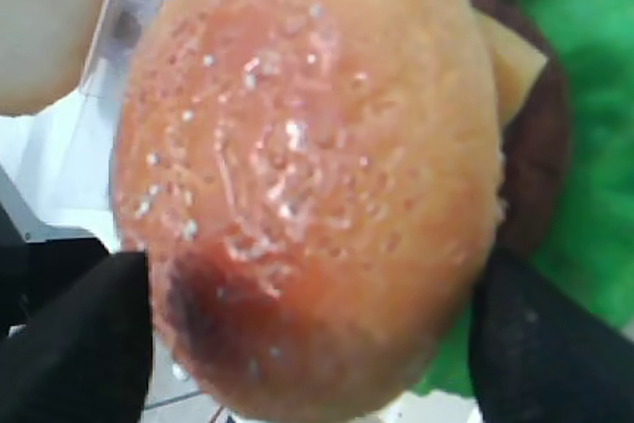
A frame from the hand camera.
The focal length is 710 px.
<question>What tool-frame translation puts the tip on the green lettuce leaf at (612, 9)?</question>
<answer>The fingertips need to go 5.7 cm right, 4.3 cm up and 3.1 cm forward.</answer>
